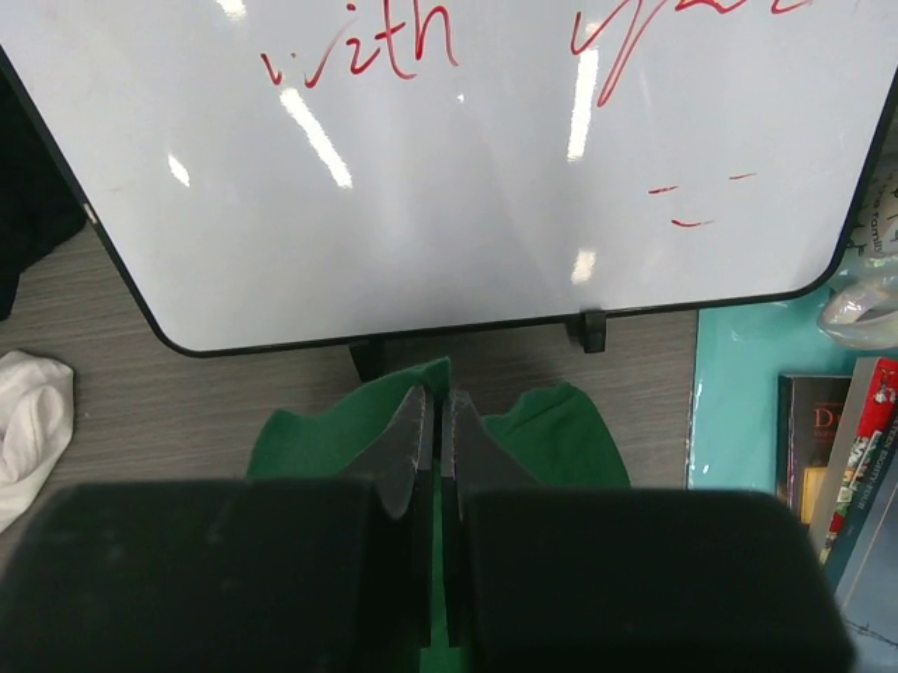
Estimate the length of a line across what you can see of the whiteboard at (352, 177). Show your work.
Actual size: about 42.1 cm
Edges: (65, 177), (869, 177)
Size in pixels = 869 - 65 = 804 px
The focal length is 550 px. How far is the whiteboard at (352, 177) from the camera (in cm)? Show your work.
Distance from the camera = focal length * actual size / size in pixels = 550 * 42.1 / 804 = 28.8 cm
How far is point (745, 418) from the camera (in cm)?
35.9
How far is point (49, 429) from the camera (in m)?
0.369
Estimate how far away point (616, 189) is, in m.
0.289
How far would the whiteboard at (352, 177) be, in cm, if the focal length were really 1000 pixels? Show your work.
Distance from the camera = focal length * actual size / size in pixels = 1000 * 42.1 / 804 = 52.4 cm
